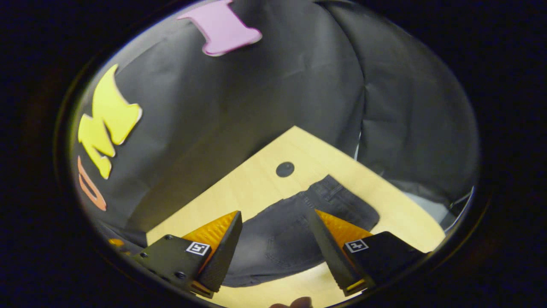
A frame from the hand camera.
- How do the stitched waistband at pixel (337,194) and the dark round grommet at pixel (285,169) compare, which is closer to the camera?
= stitched waistband
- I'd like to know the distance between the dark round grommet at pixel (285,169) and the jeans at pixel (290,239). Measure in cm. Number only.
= 21.1
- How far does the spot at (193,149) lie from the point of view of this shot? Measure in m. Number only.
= 0.329
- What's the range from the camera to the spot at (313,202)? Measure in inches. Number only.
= 10.4
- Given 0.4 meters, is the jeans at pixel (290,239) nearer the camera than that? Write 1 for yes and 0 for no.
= 1
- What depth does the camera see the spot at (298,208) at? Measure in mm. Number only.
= 269
